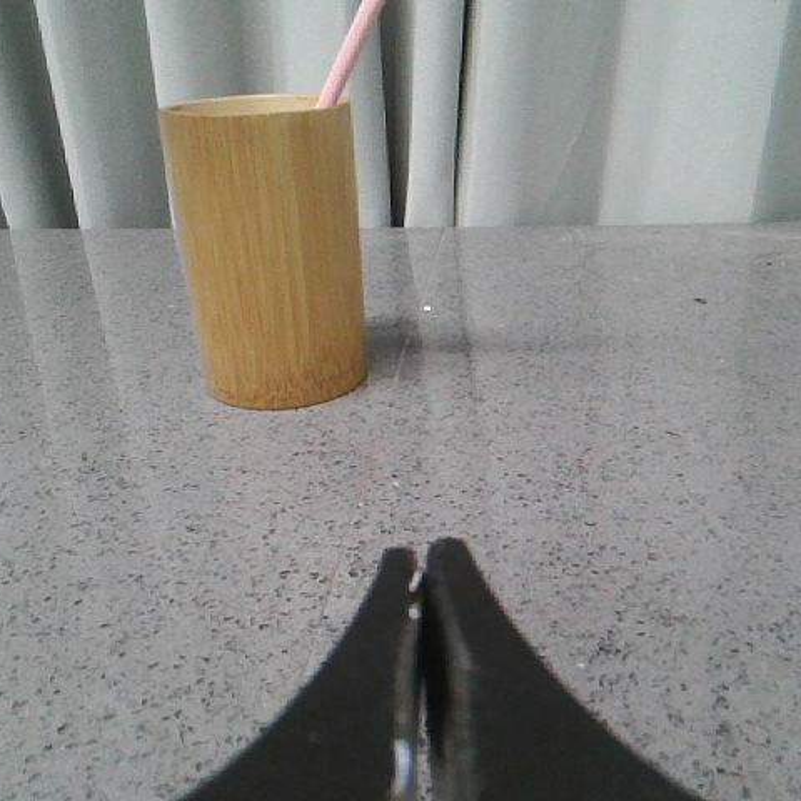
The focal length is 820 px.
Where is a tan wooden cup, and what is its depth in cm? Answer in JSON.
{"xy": [262, 176], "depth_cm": 32.7}
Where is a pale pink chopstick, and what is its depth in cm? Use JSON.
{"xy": [357, 37], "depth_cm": 32.3}
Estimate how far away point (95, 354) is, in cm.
44.1
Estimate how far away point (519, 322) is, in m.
0.466
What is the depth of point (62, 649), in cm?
23.6
